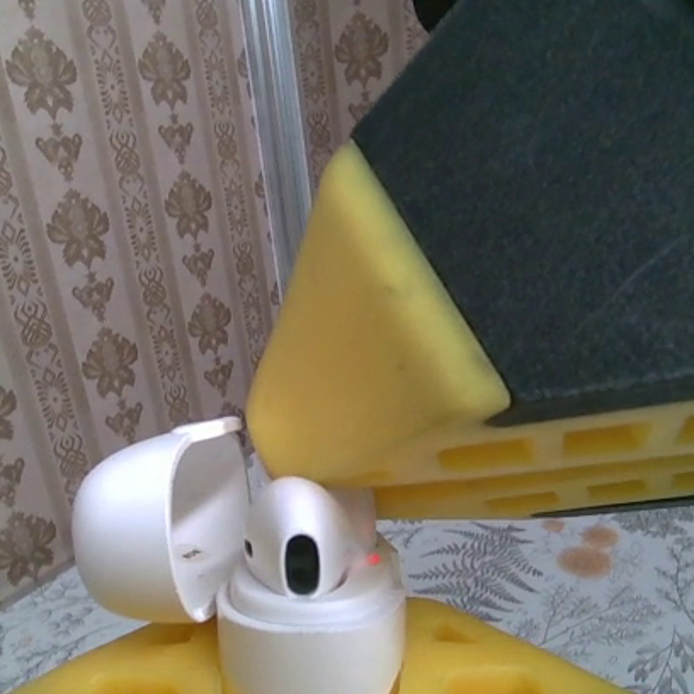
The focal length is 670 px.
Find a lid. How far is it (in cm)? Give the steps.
Position in the image: (162, 509)
Opposite edges: (161, 436), (161, 621)
Span in pixels = 621 - 436 = 185 px
Physical span ~ 2.0 cm
Distance from the camera = focal length * physical span / span in pixels = 670 * 2.0 / 185 = 7.2 cm
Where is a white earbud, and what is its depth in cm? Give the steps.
Position in the image: (301, 538)
Opposite edges: (274, 590), (324, 488)
Span in pixels = sqrt((324 - 274)**2 + (590 - 488)**2) = 114 px
Physical span ~ 1.2 cm
Distance from the camera = focal length * physical span / span in pixels = 670 * 1.2 / 114 = 7.1 cm
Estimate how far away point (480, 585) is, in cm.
52.1
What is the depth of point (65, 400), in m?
0.642
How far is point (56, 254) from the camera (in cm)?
61.5
